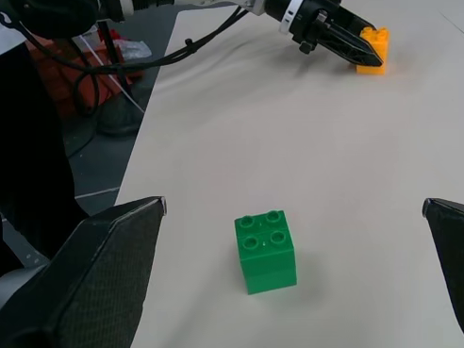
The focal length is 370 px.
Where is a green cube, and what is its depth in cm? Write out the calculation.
Location: (265, 247)
Endpoints: (259, 215), (273, 288)
Apparent size = √((273 − 259)² + (288 − 215)²) = 74 px
True size ≈ 4.5 cm
Distance = focal length × true size / apparent size = 370 × 4.5 / 74 = 22.5 cm
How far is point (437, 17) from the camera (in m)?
0.524
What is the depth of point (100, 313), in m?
0.064
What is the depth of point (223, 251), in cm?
25.0
